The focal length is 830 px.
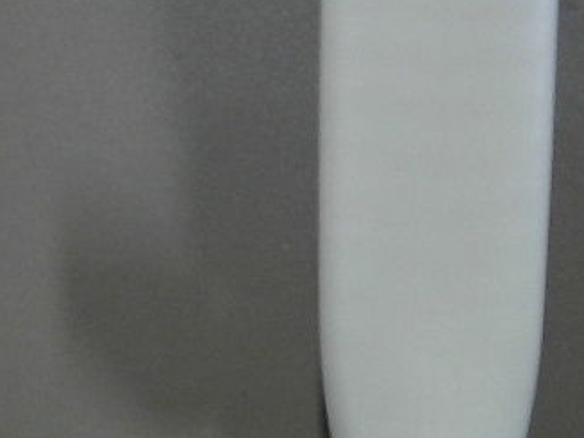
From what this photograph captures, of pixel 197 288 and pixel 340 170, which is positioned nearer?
pixel 340 170

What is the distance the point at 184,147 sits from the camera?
0.198 m

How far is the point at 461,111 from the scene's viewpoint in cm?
13.0

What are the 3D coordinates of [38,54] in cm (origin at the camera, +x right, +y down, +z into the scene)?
(-6.0, -3.9, 20.0)

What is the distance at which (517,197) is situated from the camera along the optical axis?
13.2 centimetres

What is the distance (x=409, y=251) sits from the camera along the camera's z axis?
0.132 m

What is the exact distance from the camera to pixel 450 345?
0.132 m

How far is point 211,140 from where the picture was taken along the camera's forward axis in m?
0.198

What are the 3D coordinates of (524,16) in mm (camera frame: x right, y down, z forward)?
(38, -33, 131)

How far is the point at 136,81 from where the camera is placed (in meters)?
0.198

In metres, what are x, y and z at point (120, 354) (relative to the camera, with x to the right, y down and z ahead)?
(-0.041, 0.033, 0.203)

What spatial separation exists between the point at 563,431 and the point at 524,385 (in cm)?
6.9

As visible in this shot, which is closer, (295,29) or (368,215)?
(368,215)

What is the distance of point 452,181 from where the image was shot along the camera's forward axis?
13.1 centimetres

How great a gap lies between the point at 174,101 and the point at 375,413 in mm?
96

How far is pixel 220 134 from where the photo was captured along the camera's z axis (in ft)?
0.648

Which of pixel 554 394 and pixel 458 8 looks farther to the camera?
pixel 554 394

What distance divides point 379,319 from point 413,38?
0.046 metres

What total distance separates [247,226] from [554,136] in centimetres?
7.6

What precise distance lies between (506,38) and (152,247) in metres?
0.104

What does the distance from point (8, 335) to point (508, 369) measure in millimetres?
125
